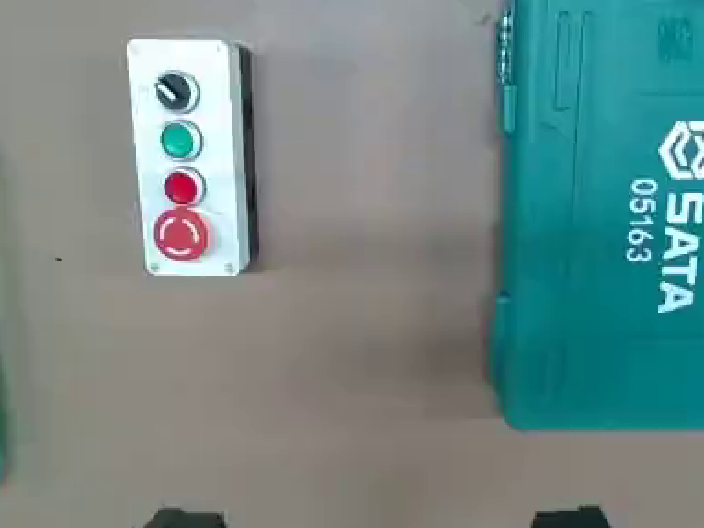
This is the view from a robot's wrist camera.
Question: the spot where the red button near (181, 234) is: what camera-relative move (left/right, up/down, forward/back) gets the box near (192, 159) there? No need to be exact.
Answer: 1 centimeter left / 5 centimeters down / 0 centimeters forward.

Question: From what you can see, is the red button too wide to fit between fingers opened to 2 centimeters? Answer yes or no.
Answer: Yes.

